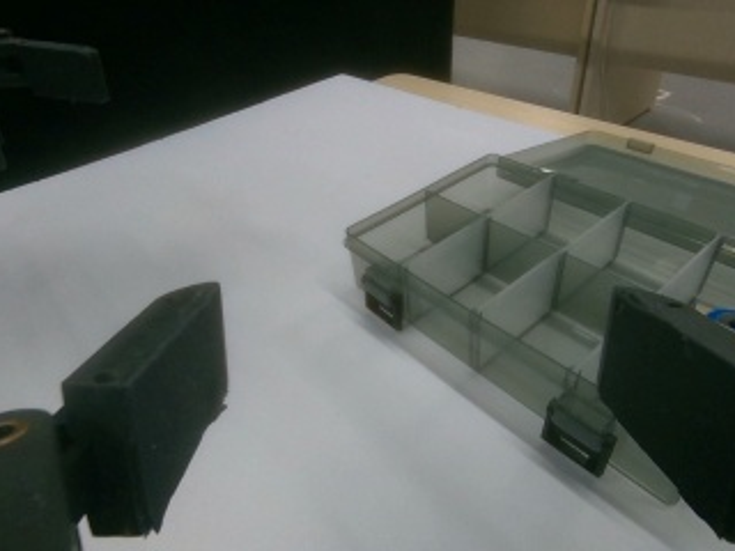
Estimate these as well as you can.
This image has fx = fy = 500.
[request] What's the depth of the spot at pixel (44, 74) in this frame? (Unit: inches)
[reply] 9.4 in.
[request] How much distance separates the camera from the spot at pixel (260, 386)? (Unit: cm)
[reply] 25.2 cm.
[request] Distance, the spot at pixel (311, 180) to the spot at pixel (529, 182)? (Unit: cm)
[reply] 18.2 cm.
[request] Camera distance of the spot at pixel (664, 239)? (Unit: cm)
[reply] 27.7 cm.
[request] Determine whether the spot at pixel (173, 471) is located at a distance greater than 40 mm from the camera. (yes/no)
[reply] Yes.
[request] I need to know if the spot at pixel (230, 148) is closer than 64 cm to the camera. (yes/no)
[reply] Yes.
